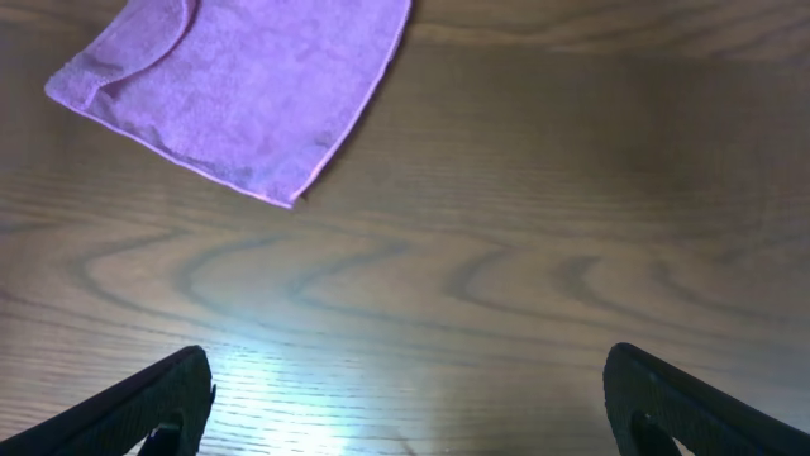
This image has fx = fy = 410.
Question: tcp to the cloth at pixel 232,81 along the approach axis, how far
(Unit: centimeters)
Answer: 31.5 cm in the pointing direction.

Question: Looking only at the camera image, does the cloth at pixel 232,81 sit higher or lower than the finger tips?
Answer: The cloth at pixel 232,81 is higher in the camera image.

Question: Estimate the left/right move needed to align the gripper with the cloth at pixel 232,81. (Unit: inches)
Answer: 6.1 in left, roughly.

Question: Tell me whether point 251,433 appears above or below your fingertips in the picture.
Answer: Point 251,433 appears below the fingertips in the picture.

